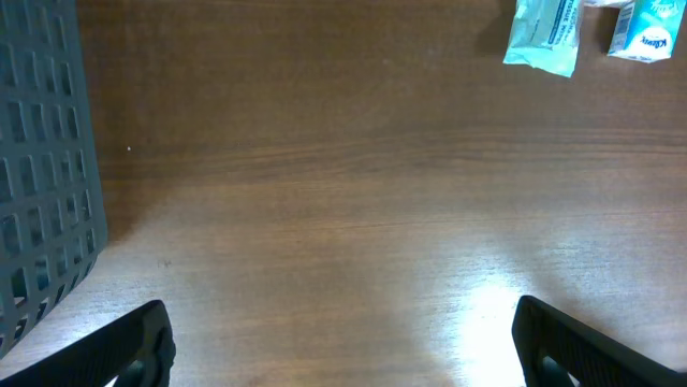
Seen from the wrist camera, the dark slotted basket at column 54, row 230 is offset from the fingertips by 235mm to the left.
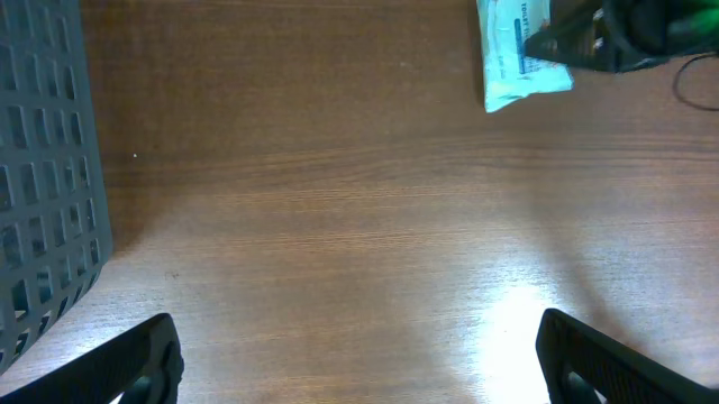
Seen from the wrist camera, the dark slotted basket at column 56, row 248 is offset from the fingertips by 234mm to the left.
